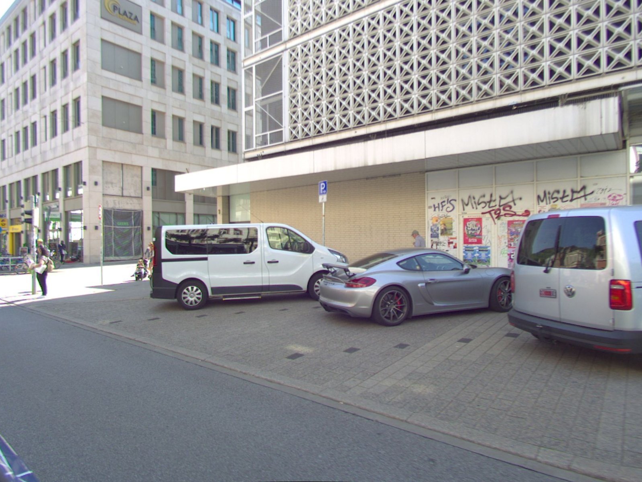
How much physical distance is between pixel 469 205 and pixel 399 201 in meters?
2.51

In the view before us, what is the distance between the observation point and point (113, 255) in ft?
103

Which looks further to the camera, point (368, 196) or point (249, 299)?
point (368, 196)

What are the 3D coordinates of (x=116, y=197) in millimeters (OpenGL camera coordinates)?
(-16463, 3422, -31691)

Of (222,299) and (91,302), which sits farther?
(91,302)

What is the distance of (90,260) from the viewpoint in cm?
2978

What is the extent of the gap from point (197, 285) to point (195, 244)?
927mm

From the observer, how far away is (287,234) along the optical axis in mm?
11239

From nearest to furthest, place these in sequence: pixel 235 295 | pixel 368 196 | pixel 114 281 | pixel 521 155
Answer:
pixel 235 295
pixel 521 155
pixel 368 196
pixel 114 281

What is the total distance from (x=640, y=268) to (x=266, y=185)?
16105 millimetres

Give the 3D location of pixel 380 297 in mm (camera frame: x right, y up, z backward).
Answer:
(984, -915, -6671)

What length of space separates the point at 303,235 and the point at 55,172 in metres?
34.3

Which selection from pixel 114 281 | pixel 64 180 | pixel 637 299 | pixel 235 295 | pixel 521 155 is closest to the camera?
pixel 637 299

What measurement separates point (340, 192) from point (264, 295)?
787cm

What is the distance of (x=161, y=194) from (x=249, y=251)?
2697 cm

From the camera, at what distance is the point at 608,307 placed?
4.22 m

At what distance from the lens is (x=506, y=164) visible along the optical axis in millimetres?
12504

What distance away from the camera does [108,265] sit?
98.3 feet

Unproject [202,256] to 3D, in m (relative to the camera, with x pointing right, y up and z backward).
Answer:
(-2.70, -0.35, -9.02)

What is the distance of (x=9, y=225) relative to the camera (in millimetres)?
41853

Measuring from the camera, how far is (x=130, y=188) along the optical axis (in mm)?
32662

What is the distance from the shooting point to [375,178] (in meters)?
15.3

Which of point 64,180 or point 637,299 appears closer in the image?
point 637,299
